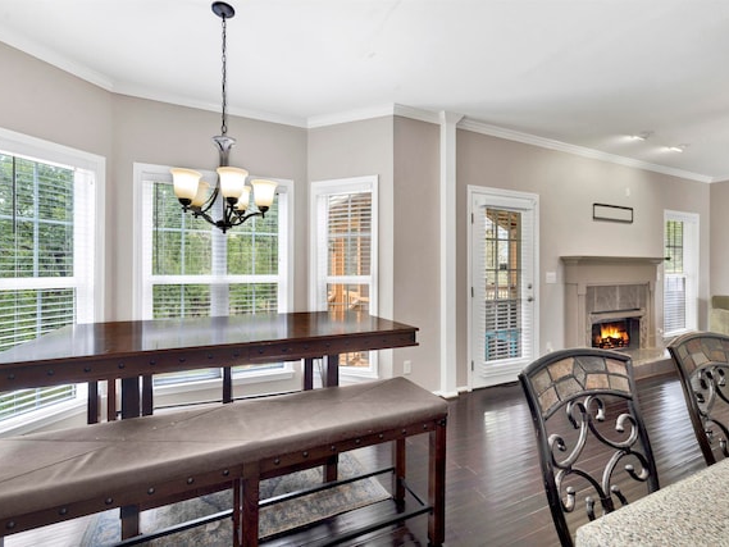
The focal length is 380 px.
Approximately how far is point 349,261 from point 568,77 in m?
2.45

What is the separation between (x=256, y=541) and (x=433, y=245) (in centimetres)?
287

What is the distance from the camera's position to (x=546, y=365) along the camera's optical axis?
106 centimetres

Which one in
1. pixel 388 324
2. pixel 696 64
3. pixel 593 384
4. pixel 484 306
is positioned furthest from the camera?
pixel 484 306

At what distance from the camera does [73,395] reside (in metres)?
3.00

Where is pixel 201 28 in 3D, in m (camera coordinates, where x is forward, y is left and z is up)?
(2.43, 1.04, 1.57)

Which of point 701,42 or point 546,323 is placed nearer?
point 701,42

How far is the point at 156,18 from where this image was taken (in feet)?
7.68

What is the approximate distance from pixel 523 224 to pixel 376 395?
3204 millimetres

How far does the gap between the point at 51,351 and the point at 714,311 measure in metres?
6.81

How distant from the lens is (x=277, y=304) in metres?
3.82

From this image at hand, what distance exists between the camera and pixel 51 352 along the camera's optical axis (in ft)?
4.90

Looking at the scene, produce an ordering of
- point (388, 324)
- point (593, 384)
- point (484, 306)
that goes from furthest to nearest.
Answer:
point (484, 306) > point (388, 324) > point (593, 384)

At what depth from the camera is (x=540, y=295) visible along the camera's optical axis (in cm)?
434

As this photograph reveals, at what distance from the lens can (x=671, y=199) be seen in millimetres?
5634

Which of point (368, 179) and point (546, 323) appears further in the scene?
point (546, 323)

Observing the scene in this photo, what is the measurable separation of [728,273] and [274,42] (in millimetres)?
7357

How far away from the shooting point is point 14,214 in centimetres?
260

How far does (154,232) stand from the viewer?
11.0ft

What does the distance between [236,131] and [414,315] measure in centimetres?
246

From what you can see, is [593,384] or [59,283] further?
[59,283]

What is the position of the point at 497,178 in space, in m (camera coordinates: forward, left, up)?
(4.12, -1.48, 1.05)

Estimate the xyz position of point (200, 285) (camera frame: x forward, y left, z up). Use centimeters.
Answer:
(353, 152, -11)
